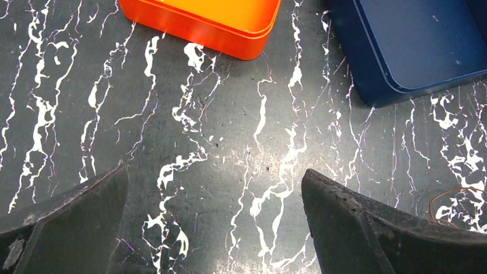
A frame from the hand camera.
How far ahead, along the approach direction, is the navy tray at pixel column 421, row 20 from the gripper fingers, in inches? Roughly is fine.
~11 inches.
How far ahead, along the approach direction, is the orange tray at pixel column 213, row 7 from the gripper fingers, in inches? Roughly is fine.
~11 inches.
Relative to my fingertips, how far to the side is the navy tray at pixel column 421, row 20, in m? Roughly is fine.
Right by 0.27 metres.
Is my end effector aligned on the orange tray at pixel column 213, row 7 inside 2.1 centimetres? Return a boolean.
False
